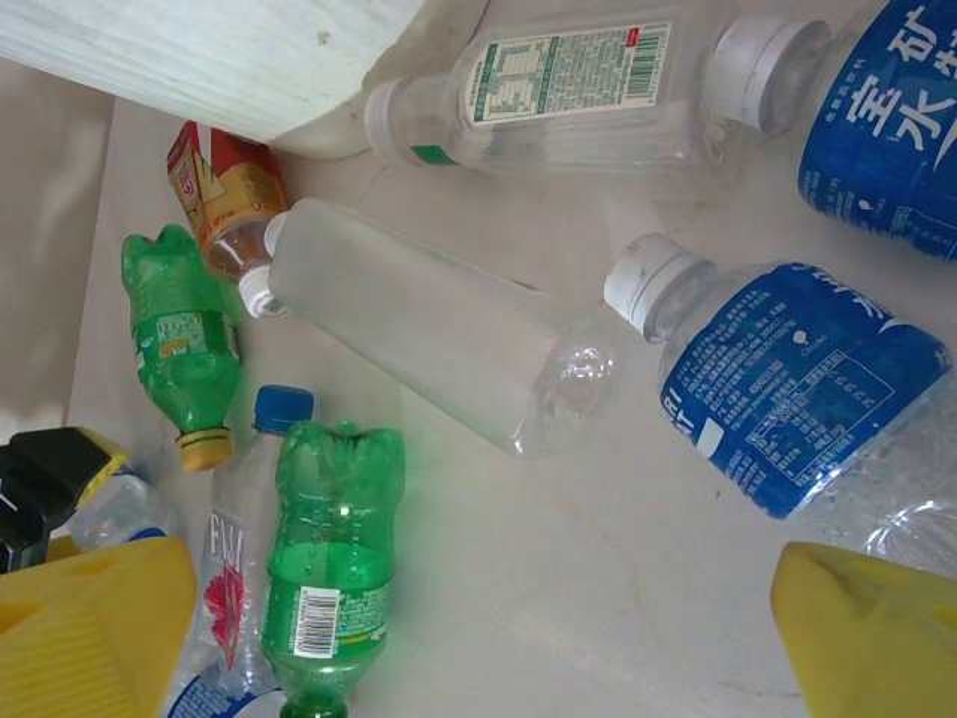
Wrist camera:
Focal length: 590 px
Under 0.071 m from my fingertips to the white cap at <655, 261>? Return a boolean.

false

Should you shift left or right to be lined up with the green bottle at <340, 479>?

left

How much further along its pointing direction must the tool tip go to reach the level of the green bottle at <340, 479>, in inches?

approx. 5.7 in

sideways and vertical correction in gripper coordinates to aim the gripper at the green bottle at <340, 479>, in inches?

2.5 in left, 3.8 in down

